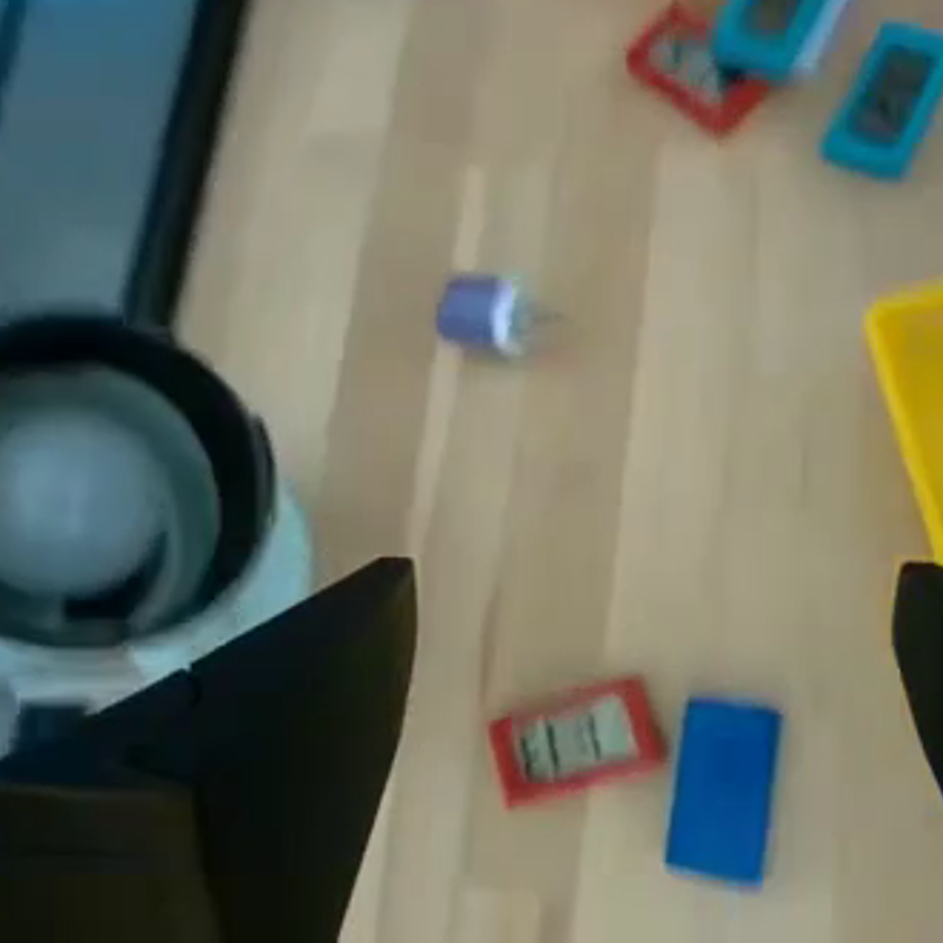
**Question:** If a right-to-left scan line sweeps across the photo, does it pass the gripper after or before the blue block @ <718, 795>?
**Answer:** after

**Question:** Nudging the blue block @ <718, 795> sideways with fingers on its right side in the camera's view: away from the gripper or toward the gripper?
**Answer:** toward the gripper

